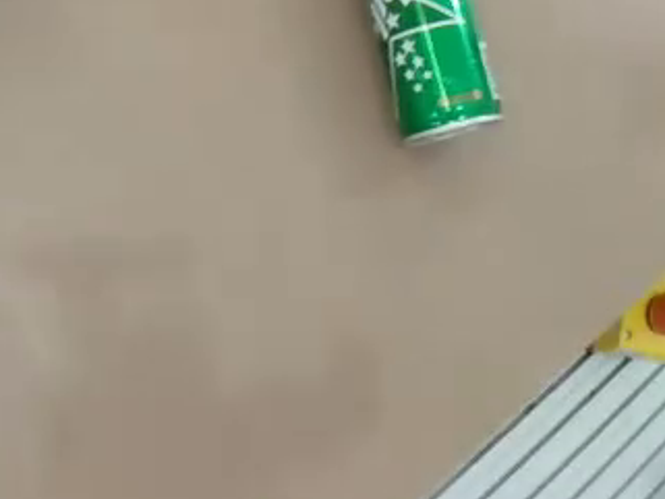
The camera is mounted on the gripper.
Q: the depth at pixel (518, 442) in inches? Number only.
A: 22.1
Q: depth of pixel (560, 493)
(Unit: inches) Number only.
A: 22.5
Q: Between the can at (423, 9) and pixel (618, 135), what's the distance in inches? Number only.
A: 6.6
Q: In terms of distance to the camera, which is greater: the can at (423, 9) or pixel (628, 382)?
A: pixel (628, 382)
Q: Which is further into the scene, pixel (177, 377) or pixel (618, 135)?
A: pixel (618, 135)
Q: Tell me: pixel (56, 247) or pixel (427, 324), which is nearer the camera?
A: pixel (56, 247)
